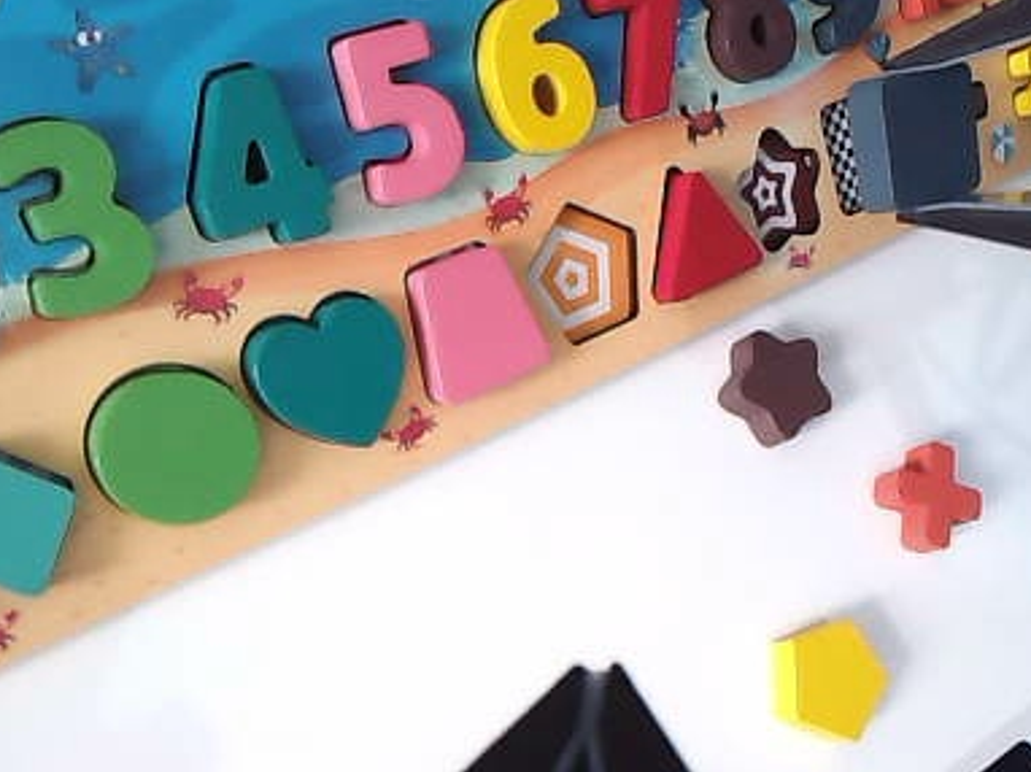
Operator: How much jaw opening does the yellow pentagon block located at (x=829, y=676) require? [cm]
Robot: Maybe 3.4 centimeters.
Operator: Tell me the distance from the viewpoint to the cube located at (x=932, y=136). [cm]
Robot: 28.8 centimeters.
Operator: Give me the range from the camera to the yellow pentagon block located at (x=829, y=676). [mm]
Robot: I'd estimate 331 millimeters.
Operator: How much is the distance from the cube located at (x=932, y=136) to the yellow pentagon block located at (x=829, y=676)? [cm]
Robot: roughly 14.0 centimeters
